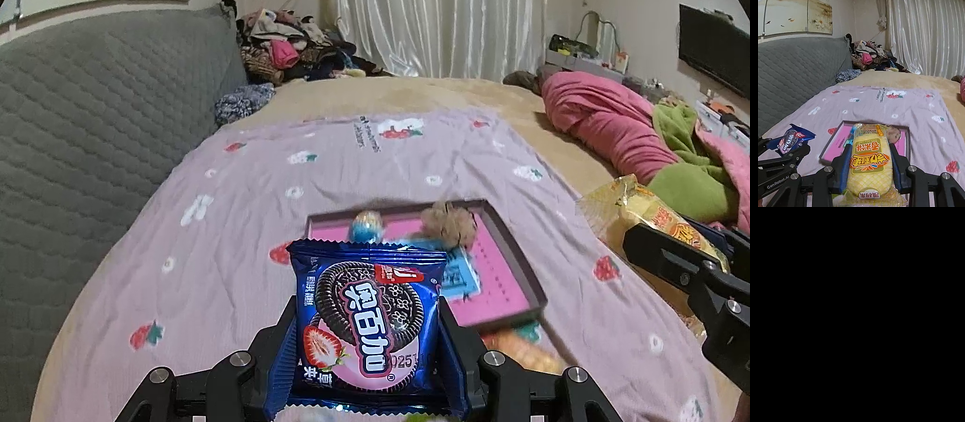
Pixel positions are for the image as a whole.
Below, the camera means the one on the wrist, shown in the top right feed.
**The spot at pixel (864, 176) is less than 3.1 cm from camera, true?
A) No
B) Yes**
A

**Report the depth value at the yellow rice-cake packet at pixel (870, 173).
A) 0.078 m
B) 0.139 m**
A

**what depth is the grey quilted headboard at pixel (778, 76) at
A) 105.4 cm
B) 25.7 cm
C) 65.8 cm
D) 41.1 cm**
C

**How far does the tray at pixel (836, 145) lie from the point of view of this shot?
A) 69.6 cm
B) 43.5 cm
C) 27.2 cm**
B

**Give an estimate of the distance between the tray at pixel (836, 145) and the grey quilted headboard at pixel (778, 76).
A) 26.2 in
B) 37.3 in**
A

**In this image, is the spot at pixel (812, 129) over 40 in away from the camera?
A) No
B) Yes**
A

